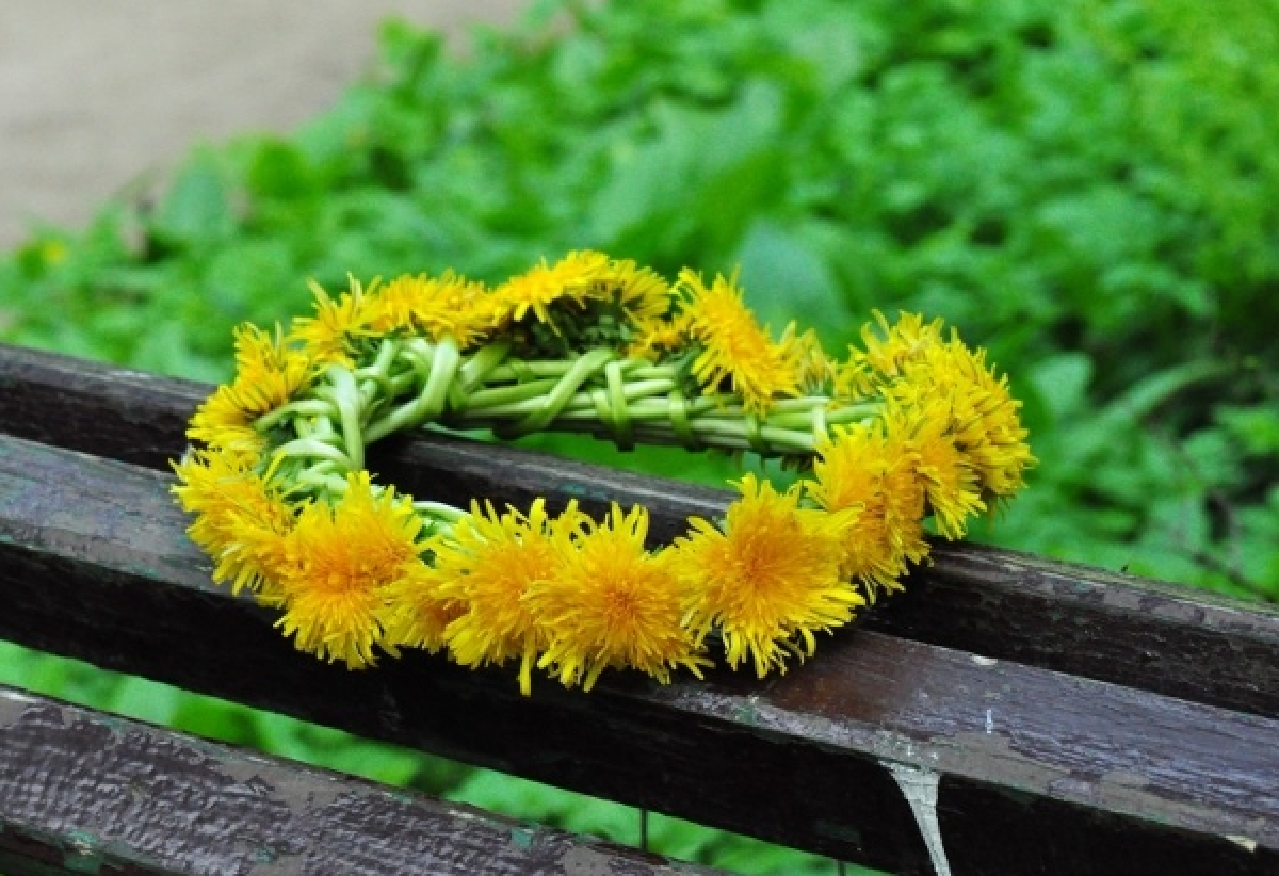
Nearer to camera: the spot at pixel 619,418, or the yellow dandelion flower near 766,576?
The yellow dandelion flower near 766,576.
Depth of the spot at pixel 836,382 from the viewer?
~28.5 inches.
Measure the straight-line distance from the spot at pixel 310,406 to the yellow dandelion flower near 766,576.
~5.7 inches.
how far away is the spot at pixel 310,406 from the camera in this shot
~27.8 inches.
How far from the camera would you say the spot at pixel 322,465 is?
~26.9 inches.
